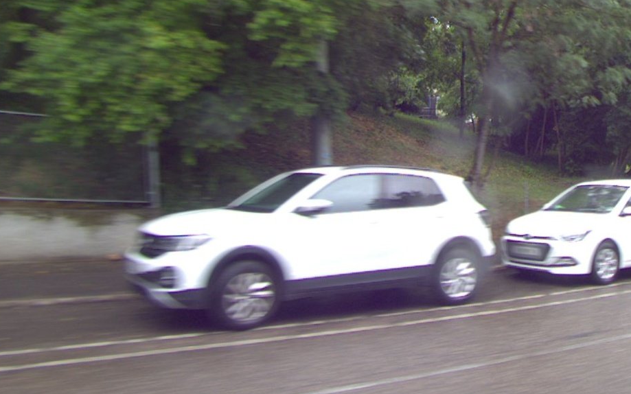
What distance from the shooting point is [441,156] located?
79.0 feet

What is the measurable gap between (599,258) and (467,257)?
2.55m

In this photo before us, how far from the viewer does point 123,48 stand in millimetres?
8682

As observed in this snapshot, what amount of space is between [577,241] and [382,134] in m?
15.4

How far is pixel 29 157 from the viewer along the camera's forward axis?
1084 centimetres

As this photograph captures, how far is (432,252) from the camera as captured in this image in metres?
7.65

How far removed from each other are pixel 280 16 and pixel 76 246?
14.1ft

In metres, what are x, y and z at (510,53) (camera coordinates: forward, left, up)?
(12.58, -3.75, 2.67)

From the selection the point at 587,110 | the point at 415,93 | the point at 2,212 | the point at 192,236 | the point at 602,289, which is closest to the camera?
the point at 192,236

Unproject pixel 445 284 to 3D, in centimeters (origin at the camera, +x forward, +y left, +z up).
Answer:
(796, -154, -101)

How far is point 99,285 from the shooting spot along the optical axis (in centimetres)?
855

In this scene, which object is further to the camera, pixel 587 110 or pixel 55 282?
pixel 587 110

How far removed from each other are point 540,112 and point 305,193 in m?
30.3

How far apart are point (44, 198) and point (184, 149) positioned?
197 centimetres

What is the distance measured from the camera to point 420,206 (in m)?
7.73

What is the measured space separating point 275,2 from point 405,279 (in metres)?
3.48

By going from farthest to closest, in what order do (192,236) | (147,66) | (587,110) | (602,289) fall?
(587,110)
(602,289)
(147,66)
(192,236)

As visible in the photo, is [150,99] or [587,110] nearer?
[150,99]

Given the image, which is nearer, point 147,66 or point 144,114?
point 147,66

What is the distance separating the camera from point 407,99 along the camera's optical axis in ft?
160

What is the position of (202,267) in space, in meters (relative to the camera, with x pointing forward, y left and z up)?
(6.72, 1.01, -0.63)

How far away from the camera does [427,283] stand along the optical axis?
7781 mm

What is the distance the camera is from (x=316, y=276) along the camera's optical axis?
7.11m
